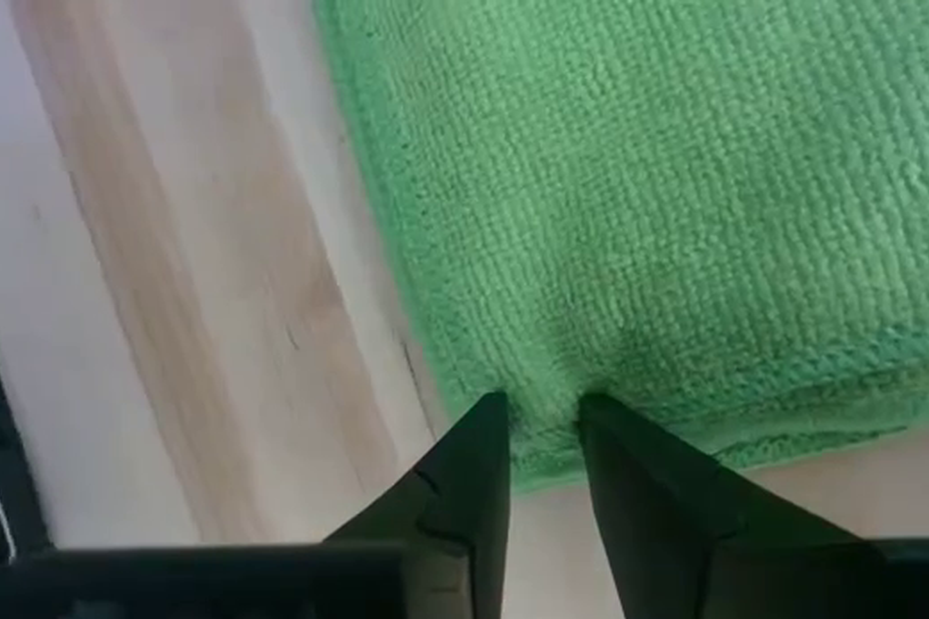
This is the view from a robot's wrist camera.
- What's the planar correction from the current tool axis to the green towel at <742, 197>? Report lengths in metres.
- 0.030 m right, 0.041 m up
